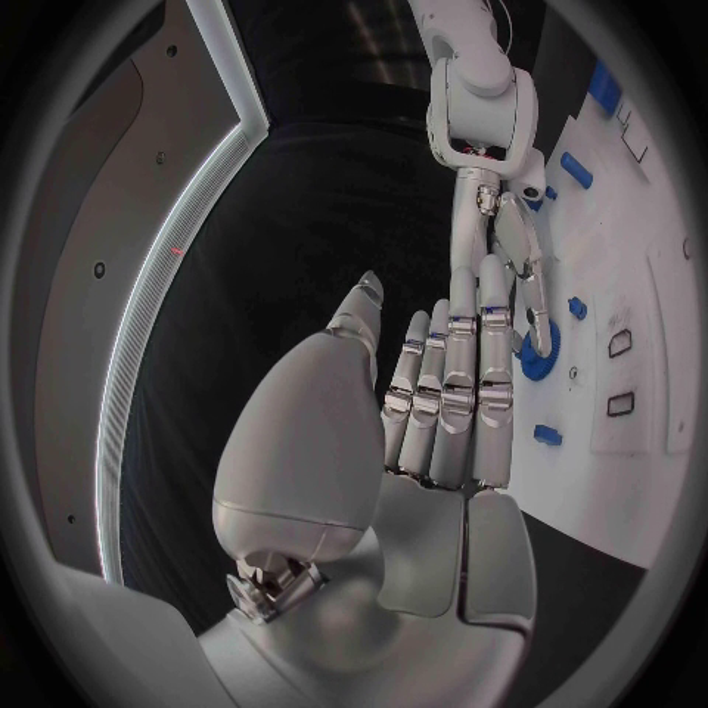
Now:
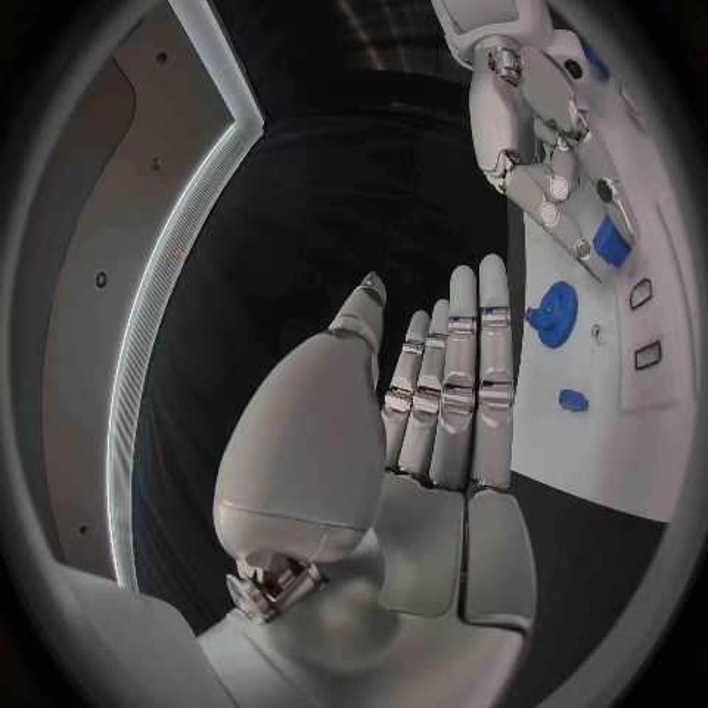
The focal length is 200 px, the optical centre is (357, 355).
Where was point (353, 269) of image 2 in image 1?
[349, 276]
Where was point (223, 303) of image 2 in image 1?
[220, 302]
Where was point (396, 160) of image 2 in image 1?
[396, 171]
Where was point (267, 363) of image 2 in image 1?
[262, 366]
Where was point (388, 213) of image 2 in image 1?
[386, 224]
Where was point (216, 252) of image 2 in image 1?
[215, 251]
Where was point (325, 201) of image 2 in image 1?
[324, 208]
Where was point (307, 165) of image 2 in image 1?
[309, 170]
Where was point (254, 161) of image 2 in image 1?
[256, 162]
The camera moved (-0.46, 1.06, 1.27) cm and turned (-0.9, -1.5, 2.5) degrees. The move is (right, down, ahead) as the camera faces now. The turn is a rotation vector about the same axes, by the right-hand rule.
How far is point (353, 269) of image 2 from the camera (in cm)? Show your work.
Same point in image 1: (349, 276)
Lens distortion: too large to triangulate
Estimated depth: about 62.8 cm
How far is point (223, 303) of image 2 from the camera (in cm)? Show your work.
Same point in image 1: (220, 302)
Lens distortion: too large to triangulate
Estimated depth: about 71.0 cm
